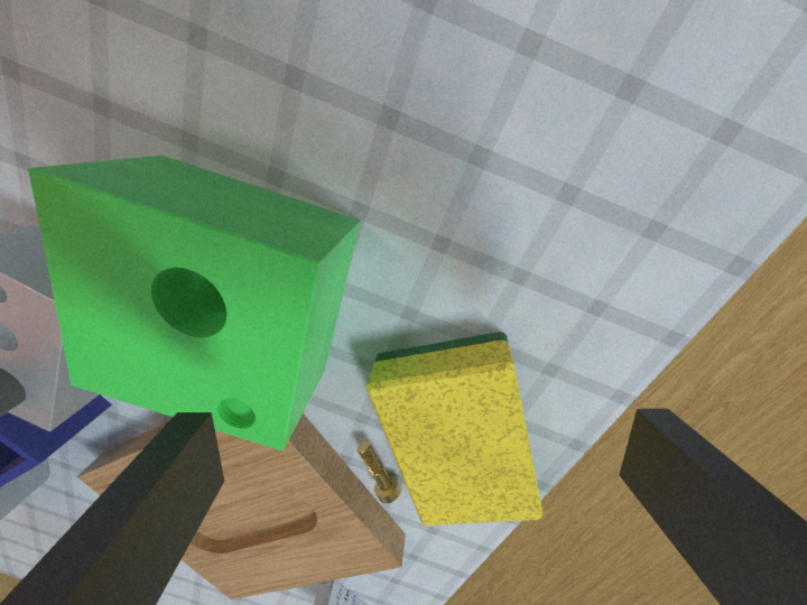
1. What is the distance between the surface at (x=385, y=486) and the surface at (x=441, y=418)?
About 8 cm
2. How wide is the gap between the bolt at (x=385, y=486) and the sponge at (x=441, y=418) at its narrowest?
About 1 cm
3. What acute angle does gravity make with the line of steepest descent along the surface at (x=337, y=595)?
About 0 degrees
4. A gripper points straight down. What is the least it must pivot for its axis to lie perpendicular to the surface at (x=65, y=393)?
About 90 degrees
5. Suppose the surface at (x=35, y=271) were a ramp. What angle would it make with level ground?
About 90 degrees
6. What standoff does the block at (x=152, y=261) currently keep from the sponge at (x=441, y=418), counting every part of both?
About 2 cm
